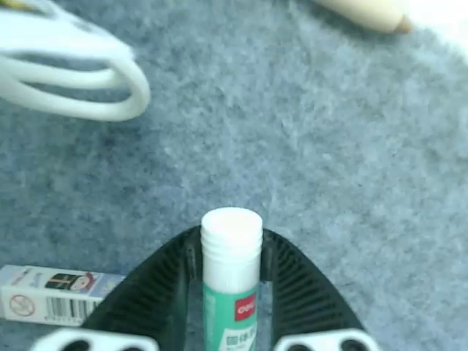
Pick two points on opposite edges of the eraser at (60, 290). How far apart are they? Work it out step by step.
Real span ≈ 2.1 cm
Edges: (57, 324), (62, 269)
Span in the image = √((62 - 57)² + (324 - 269)²) = 55 px
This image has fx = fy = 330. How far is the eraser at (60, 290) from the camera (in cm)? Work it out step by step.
Depth = focal length · real span / span in the image = 330 · 2.1 / 55 = 12.6 cm
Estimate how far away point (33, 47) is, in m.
0.120
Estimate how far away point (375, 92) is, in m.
0.123
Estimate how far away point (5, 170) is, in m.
0.132
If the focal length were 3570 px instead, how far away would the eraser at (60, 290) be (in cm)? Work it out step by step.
Depth = focal length · real span / span in the image = 3570 · 2.1 / 55 = 136.3 cm
